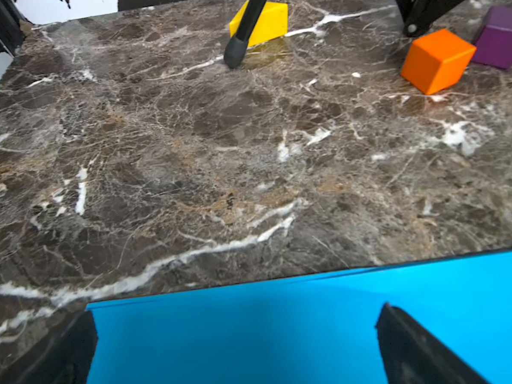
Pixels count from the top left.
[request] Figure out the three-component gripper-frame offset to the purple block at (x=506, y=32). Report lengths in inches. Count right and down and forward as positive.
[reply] [8.0, -2.7, 6.5]
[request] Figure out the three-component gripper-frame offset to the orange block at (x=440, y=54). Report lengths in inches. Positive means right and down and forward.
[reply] [5.8, -2.2, 5.9]
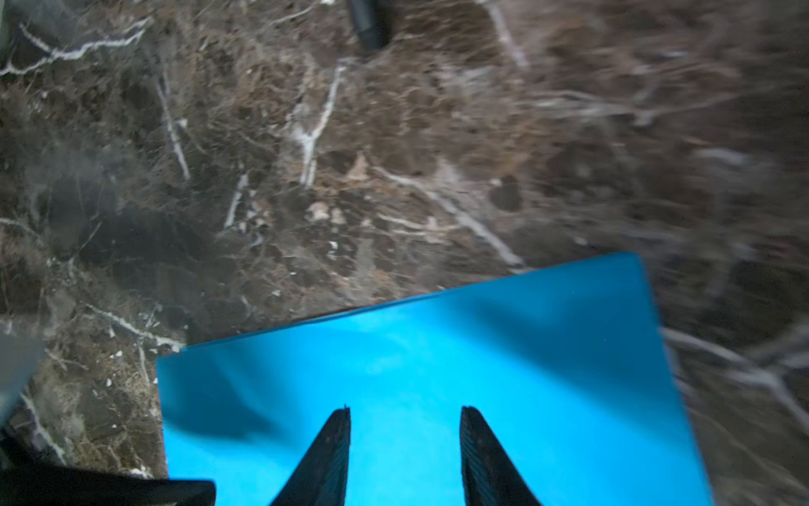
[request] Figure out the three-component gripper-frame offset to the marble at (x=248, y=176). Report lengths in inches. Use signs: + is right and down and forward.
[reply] [-4.2, -1.9, 5.4]
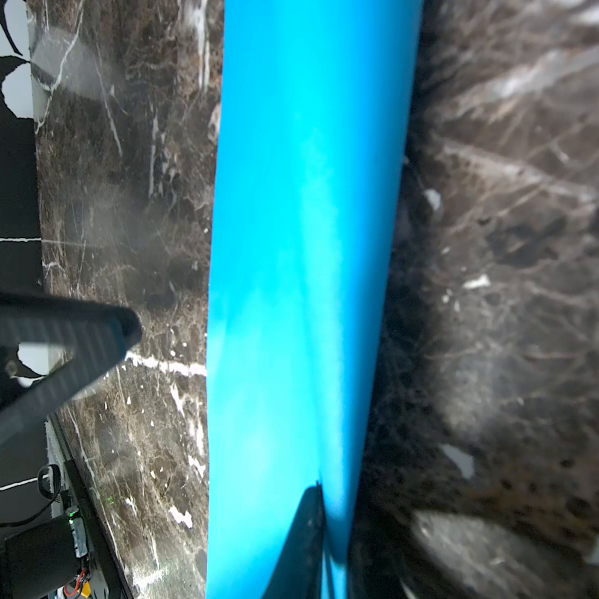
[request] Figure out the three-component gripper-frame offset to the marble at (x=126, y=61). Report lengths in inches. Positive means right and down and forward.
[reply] [-4.8, -4.7, 6.7]
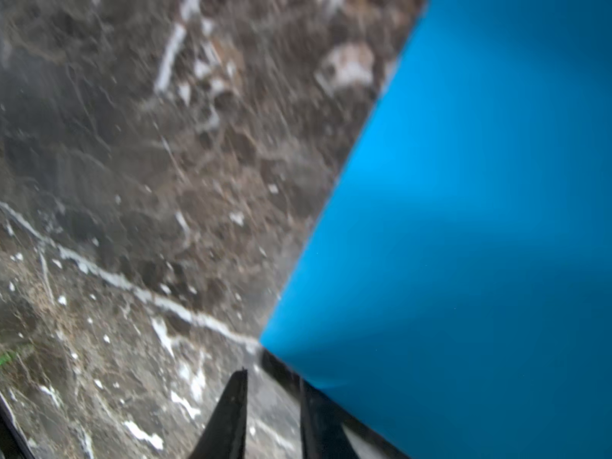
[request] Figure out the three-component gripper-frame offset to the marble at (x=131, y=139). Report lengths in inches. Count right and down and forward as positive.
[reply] [-2.6, -2.8, 2.5]
